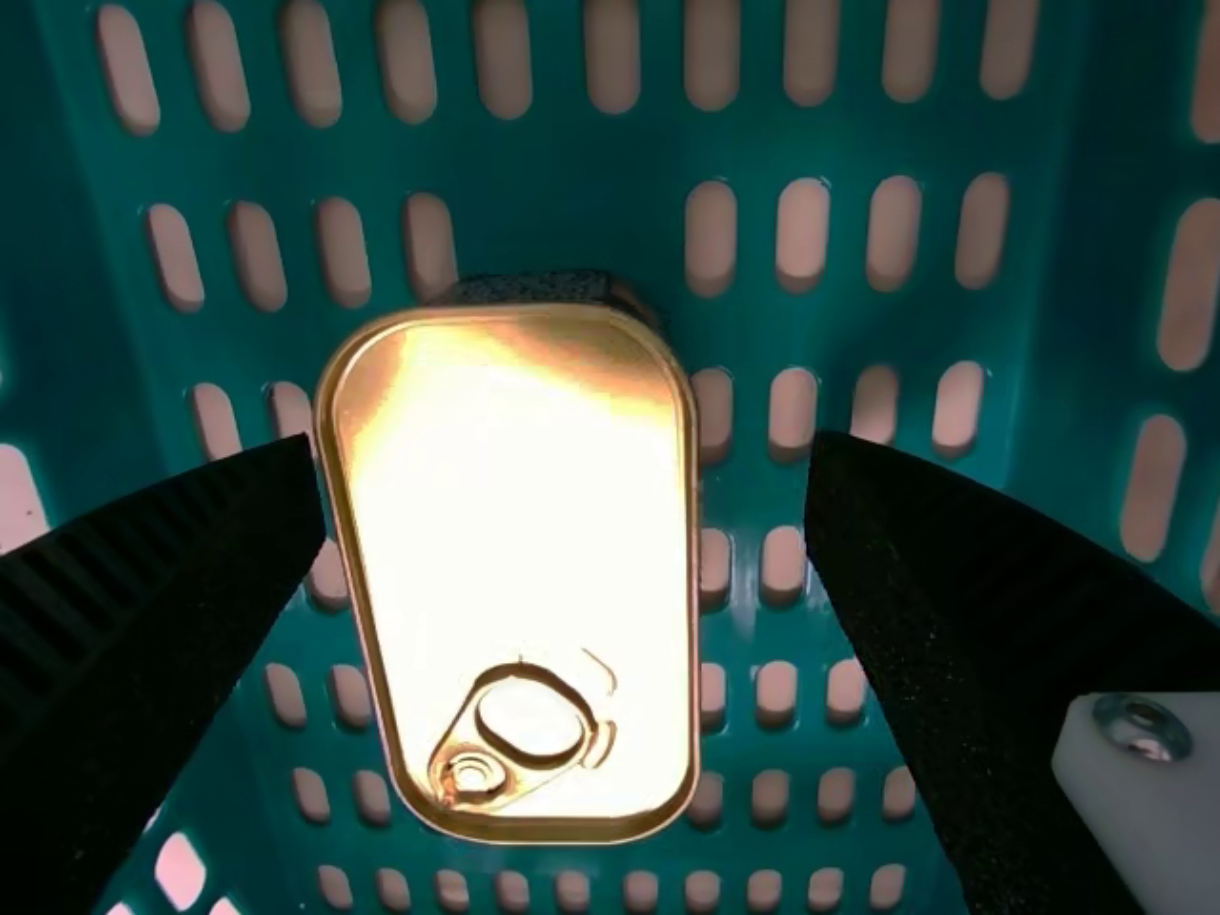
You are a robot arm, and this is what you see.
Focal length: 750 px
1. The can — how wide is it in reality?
5.6 centimetres
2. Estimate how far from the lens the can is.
11.8 centimetres
